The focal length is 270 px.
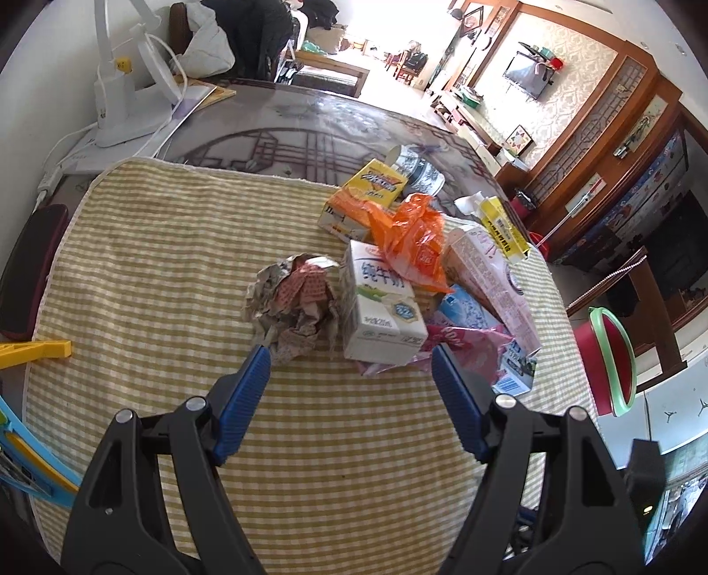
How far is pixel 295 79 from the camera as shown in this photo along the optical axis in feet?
4.926

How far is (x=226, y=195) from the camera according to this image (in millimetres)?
278

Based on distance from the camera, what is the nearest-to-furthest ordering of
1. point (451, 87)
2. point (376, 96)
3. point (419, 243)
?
point (419, 243)
point (376, 96)
point (451, 87)

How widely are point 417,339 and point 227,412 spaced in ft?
0.470

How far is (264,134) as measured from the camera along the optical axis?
0.371 m

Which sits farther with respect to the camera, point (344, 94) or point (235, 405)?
point (344, 94)

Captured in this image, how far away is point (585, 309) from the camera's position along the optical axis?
1.978m

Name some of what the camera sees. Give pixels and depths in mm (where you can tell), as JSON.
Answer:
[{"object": "yellow clip", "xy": [36, 352]}, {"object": "blue holder", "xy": [27, 460]}, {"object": "white desk lamp", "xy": [128, 102]}, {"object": "yellow box", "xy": [372, 190], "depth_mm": 307}, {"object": "pink wrapper", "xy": [465, 350], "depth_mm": 216}, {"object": "white milk carton", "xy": [381, 305], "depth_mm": 191}]

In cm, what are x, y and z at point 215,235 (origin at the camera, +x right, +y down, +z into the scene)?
(-13.6, -4.2, 24.6)

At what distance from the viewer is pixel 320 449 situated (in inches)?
7.01

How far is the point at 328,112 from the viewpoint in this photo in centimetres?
48.4

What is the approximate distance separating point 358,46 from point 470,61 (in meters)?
2.084

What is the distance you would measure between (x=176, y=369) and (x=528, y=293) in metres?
0.474

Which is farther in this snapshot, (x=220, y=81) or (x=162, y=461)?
(x=220, y=81)

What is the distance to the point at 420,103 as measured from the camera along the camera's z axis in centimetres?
332.0

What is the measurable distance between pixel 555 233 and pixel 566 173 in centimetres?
58.8

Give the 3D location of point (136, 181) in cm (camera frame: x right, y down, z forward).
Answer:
(-26.0, -11.7, 23.7)

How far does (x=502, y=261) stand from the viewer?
0.897ft
